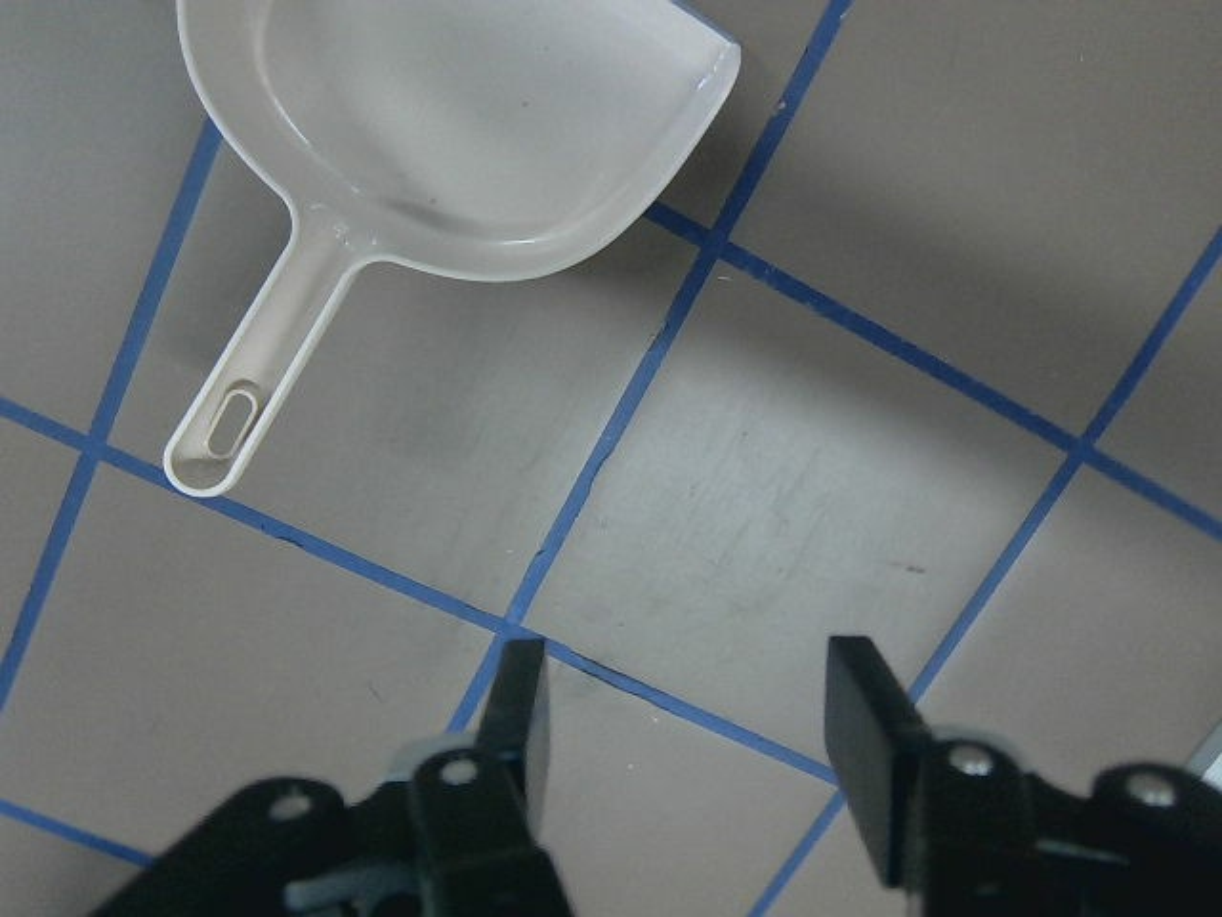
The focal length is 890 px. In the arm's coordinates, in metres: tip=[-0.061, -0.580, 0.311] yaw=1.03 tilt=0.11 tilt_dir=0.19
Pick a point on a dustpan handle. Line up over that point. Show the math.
Dustpan handle: at (210, 449)
Spot straight below the gripper: (616, 357)
Error right in the picture ≈ -0.182 m
Error up in the picture ≈ -0.023 m
Picture right, in the arm's axes = (cos(yaw), sin(yaw)) = (cos(1.03), sin(1.03)) = (0.515, 0.857)
Picture up, in the arm's axes = (-sin(yaw), cos(yaw)) = (-0.857, 0.515)
Move = error right * picture right + error up * picture up = -0.182 * (0.515, 0.857) + (-0.023) * (-0.857, 0.515) = (-0.074, -0.168) m
Goal = tip + move = (-0.061, -0.580) + (-0.074, -0.168) = (-0.135, -0.748) m
Length of the move = sqrt((-0.074)^2 + (-0.168)^2) = 0.184 m
Already lined up (within 0.02 m)? 0.184 >= 0.02, so no
